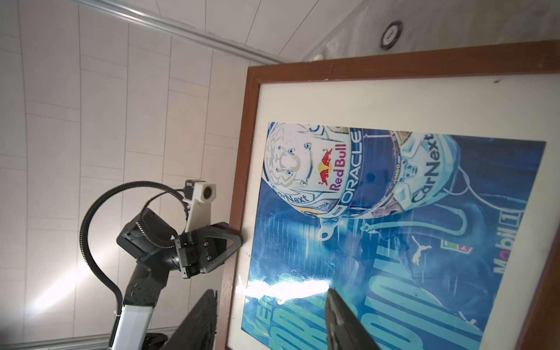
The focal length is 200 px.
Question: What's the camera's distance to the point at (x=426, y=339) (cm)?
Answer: 17.4 cm

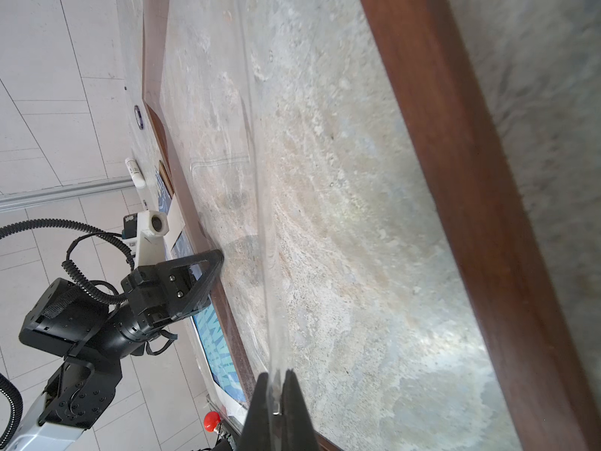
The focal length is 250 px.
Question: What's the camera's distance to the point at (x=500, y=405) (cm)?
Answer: 9.7 cm

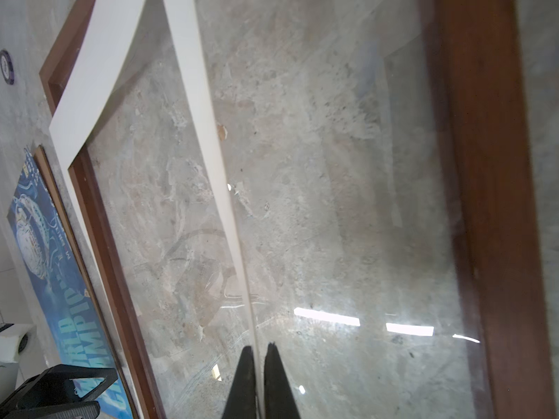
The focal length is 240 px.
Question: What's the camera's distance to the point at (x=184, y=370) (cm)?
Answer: 22.5 cm

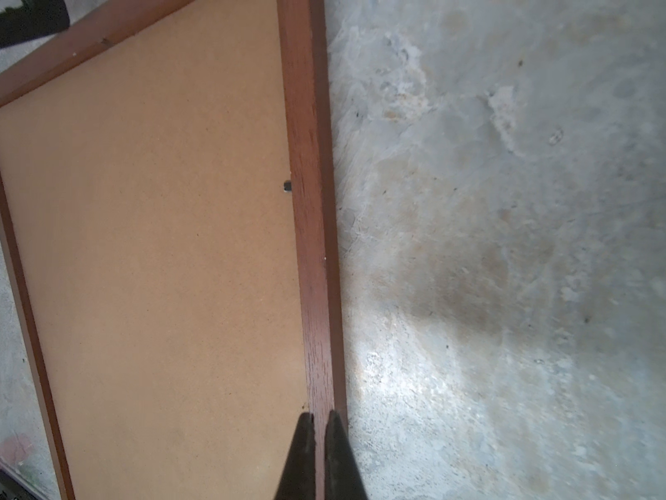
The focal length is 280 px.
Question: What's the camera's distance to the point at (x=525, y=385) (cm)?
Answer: 11.4 cm

